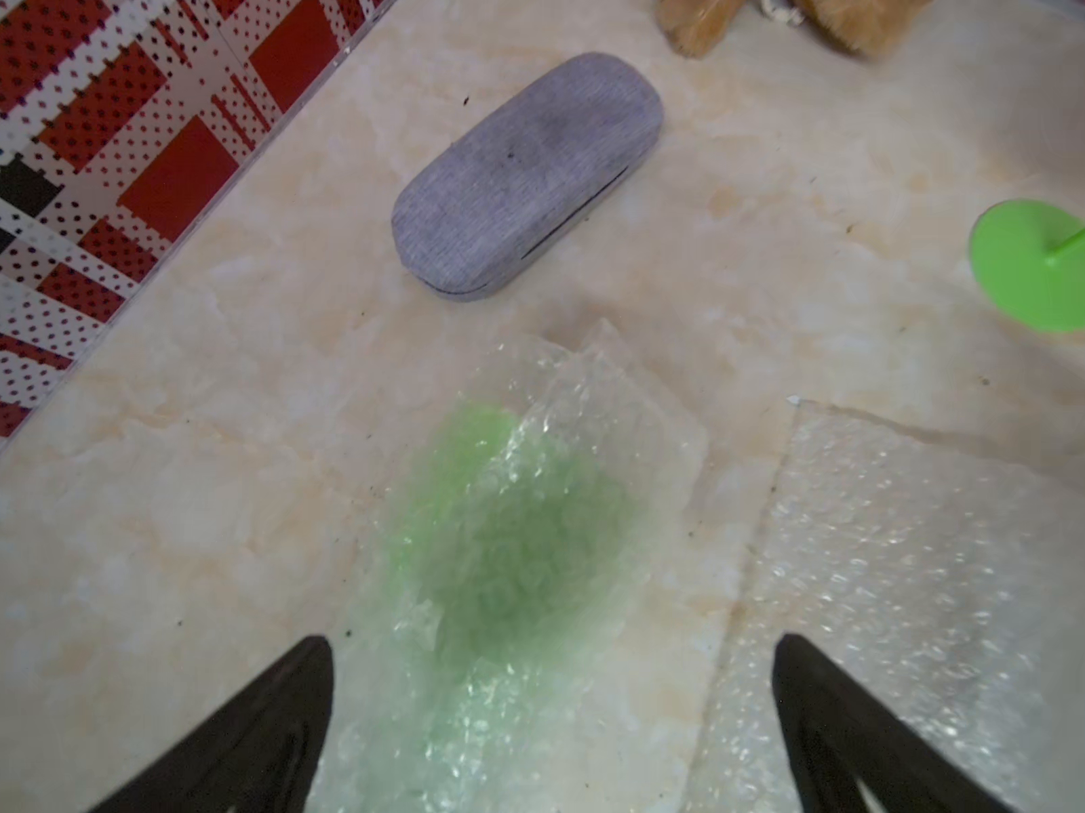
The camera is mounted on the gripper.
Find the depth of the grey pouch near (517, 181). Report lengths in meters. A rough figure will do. 0.22 meters
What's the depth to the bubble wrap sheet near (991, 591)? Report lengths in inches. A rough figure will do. 8 inches
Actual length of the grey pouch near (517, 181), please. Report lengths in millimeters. 157 millimeters
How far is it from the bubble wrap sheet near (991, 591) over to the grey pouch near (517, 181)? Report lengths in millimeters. 284 millimeters
